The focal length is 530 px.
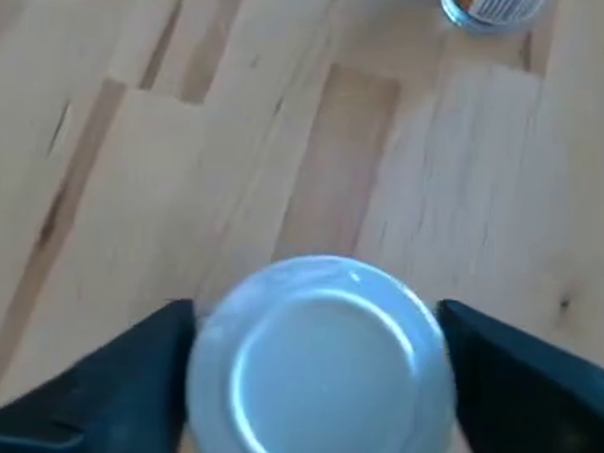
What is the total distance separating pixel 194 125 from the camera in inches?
8.29

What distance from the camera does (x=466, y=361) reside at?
0.093 m

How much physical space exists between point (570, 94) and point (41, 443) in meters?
0.234

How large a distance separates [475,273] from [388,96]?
0.257ft

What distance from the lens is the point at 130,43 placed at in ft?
0.713

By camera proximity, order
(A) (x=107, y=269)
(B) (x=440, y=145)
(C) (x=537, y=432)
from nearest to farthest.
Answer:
(C) (x=537, y=432) → (A) (x=107, y=269) → (B) (x=440, y=145)

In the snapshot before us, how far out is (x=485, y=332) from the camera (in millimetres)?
89

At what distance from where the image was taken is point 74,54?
21.4 centimetres

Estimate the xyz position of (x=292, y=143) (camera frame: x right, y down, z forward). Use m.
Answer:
(-0.004, -0.033, 0.211)

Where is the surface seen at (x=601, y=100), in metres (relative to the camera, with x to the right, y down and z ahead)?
(0.123, -0.051, 0.225)

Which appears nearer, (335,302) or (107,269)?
(335,302)

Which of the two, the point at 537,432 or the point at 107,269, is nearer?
the point at 537,432

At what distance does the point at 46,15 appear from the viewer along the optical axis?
0.715 ft

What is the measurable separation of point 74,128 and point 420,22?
0.150 metres

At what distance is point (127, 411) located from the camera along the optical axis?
0.067m

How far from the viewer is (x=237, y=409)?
8.4 cm

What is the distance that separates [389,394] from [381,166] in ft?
0.448

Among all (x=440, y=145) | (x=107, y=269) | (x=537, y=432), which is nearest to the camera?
(x=537, y=432)

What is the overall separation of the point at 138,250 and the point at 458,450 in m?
0.136

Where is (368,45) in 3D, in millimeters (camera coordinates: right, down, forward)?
(28, -76, 224)

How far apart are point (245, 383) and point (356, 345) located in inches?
0.75

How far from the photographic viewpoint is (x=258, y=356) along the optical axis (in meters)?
0.085

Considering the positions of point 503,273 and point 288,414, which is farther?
point 503,273
